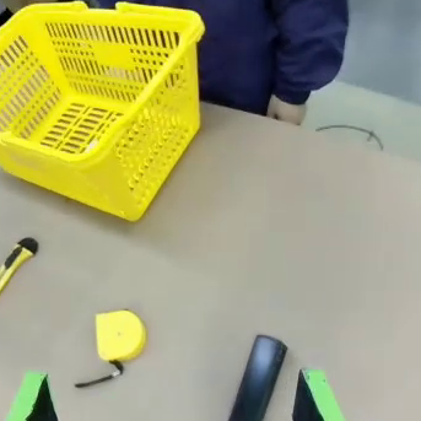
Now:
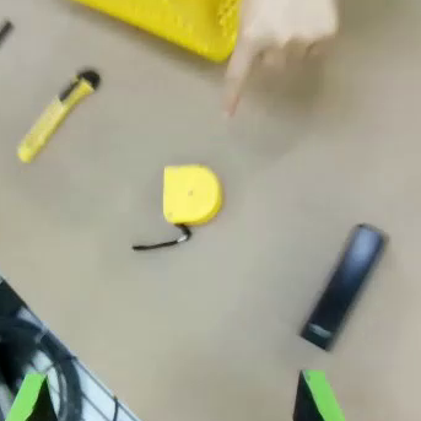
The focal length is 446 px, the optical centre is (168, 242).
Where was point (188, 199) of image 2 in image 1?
[117, 339]
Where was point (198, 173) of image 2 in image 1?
[124, 316]
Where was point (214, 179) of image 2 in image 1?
[137, 320]
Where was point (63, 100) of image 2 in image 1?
[8, 265]
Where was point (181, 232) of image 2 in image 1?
[114, 368]
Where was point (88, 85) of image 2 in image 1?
[29, 251]
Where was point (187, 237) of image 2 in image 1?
[120, 371]
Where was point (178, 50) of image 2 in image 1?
[100, 215]
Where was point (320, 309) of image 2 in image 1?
[236, 410]
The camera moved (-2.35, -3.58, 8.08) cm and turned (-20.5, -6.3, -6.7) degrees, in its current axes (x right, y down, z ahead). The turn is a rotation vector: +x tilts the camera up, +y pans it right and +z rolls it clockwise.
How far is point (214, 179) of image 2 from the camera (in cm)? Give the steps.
Same point in image 1: (137, 320)
Lens distortion: small
With the camera's turn undone = (137, 320) rotated by (20.5, 6.3, 6.7) degrees = (187, 158)
Shift in x = 187 - 214 = -27 px
Pixels from centre = 187 - 168 = 19 px
Depth = (focal length · move right - pixels from centre · move ahead) / shift = (446 · (-2.35) - 19 · 8.08) / (-27) = (-1048.1 - 153.52) / (-27) = -1201.62 / (-27) = 44.5 cm
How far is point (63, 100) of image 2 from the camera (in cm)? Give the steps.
Same point in image 1: (8, 265)
Lens distortion: too large to triangulate
Depth by eye ≈ 53.2 cm
